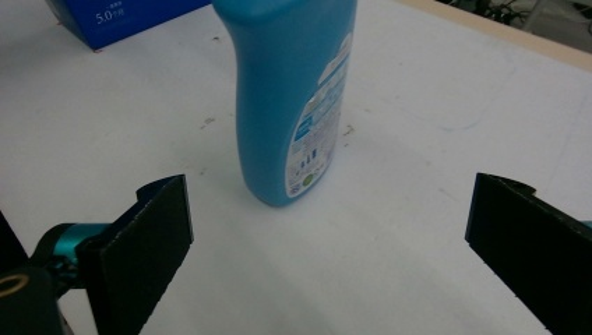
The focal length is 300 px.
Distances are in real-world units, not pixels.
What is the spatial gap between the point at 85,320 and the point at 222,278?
3.23 inches

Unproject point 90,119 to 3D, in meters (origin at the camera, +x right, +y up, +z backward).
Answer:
(-0.194, 0.045, -0.284)

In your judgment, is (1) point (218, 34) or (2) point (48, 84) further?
(1) point (218, 34)

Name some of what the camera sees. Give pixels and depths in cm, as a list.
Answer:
- bottle (293, 98): 15.4 cm

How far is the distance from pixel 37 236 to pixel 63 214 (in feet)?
0.07

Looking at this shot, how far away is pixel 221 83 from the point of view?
32.0cm

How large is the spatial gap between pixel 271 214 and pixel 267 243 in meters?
0.02

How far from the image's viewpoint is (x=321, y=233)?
21.6 cm

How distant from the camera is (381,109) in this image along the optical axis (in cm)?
29.7

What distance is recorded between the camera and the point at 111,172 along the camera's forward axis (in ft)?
0.81

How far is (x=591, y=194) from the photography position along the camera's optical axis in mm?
239

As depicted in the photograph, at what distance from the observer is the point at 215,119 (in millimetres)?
286

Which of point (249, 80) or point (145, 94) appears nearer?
point (249, 80)

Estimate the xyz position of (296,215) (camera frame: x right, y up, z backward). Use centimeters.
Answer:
(0.1, -3.6, -22.5)

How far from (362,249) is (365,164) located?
76 millimetres

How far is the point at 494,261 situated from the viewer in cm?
8.6

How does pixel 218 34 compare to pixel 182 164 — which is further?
pixel 218 34

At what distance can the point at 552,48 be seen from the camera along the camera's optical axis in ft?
1.31
